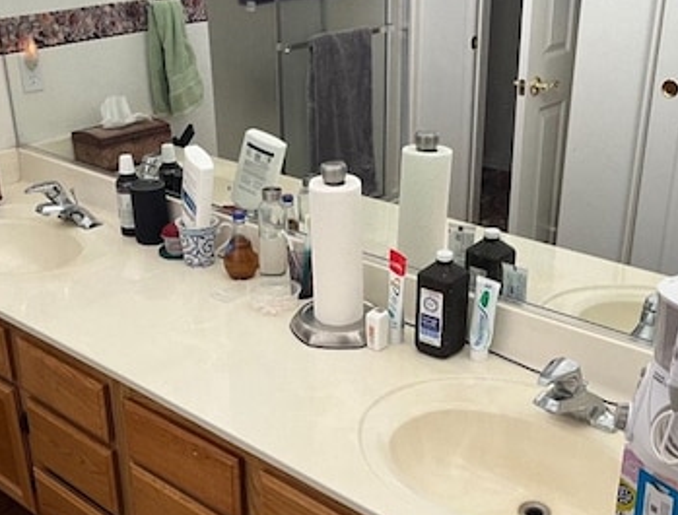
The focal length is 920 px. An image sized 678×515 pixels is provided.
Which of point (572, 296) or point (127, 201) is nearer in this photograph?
point (572, 296)

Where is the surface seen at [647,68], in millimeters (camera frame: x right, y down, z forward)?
(447, -272, 1383)

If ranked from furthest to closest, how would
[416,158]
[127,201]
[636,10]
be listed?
[127,201] > [416,158] > [636,10]

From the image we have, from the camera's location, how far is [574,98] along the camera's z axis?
1.46 m

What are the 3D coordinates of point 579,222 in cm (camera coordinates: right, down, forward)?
(39, -5, 152)

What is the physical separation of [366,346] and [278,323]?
19 cm

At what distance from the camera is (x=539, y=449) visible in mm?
1392

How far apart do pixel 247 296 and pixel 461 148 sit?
1.73 feet

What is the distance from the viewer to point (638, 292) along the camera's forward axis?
1483 millimetres

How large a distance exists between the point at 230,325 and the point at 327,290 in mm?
216

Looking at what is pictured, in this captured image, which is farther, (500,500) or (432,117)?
(432,117)

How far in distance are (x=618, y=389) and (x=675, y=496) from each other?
536 millimetres

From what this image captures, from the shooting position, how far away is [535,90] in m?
1.49

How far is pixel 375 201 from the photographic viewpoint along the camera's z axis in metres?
1.75

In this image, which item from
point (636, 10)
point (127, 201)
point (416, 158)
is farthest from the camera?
point (127, 201)

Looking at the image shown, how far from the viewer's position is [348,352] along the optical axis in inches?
63.3

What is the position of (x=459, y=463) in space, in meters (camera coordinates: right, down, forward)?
(0.19, 0.32, 1.43)

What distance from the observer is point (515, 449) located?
4.63 feet

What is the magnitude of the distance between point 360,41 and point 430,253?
42 centimetres

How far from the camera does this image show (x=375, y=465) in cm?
130

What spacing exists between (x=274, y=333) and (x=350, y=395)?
267mm

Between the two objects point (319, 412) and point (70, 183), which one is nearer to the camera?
point (319, 412)

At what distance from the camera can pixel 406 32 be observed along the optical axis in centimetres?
166
